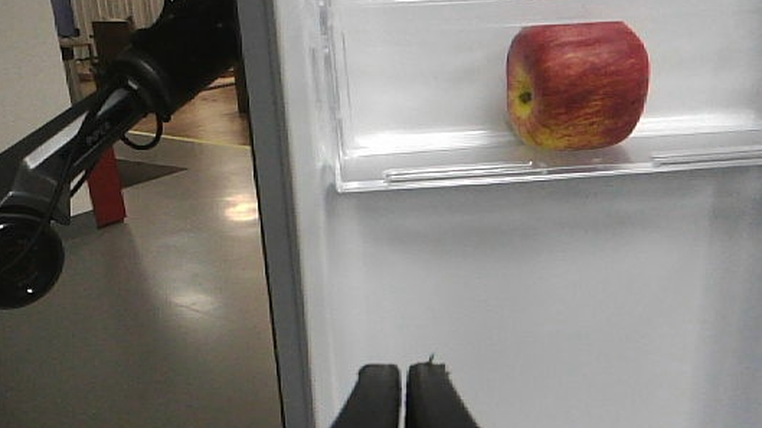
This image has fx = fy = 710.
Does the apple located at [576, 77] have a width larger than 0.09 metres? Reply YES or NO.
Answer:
NO
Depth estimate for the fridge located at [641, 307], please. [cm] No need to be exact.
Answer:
49 centimetres
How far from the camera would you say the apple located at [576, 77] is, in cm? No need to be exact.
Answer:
37 centimetres
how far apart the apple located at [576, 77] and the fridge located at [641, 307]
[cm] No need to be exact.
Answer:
20 centimetres
